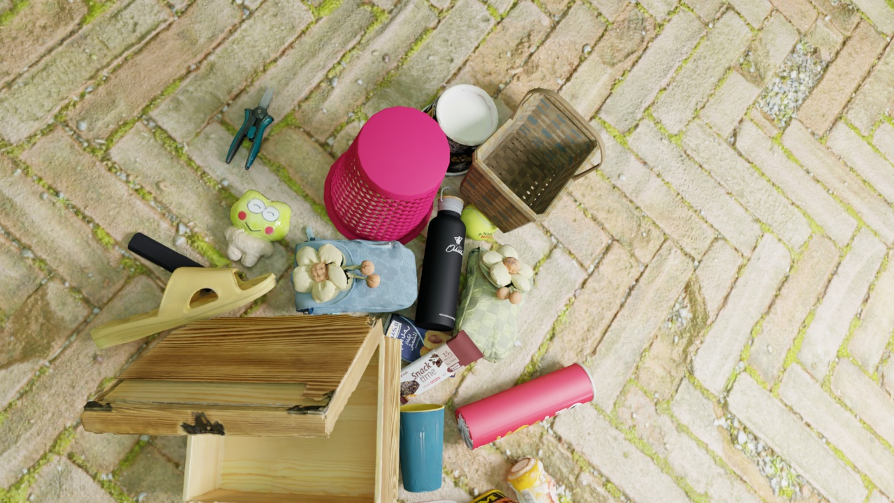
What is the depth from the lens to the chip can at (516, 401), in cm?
102.9
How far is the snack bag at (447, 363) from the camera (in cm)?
98.6
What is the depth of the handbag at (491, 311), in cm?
101.6
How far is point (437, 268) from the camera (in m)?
0.98
